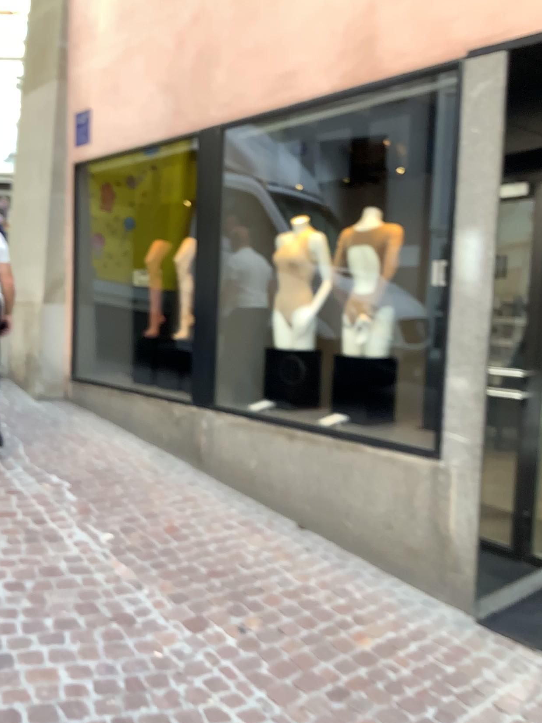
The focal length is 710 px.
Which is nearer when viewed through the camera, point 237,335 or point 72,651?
point 72,651

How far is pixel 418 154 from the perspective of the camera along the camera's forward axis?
14.2ft

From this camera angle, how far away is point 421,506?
11.2ft

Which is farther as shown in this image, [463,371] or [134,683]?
[463,371]

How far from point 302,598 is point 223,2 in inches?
140

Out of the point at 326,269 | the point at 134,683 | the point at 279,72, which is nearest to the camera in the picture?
the point at 134,683

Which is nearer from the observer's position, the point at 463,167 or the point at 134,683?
the point at 134,683

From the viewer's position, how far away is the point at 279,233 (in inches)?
184

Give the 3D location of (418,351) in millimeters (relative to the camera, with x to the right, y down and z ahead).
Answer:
(900, -60, 4356)

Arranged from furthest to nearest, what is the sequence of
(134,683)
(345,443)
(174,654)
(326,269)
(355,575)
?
(326,269)
(345,443)
(355,575)
(174,654)
(134,683)

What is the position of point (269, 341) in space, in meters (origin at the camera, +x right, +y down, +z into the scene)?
(-0.01, -0.13, 4.81)

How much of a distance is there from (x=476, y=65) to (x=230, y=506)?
265 cm

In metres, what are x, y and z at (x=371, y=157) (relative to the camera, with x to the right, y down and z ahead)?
(0.63, -1.28, 4.48)

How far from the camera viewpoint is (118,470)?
458cm

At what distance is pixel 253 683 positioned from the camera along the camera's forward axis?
253 centimetres

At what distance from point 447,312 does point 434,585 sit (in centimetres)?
129

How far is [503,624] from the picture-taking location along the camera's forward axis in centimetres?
315

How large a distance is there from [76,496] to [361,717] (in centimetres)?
221

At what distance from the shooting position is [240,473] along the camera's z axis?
442 cm

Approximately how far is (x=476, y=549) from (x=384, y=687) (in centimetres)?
149

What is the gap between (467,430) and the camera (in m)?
3.26

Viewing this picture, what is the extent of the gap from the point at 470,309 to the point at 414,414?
1.40m

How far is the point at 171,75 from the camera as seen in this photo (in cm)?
492
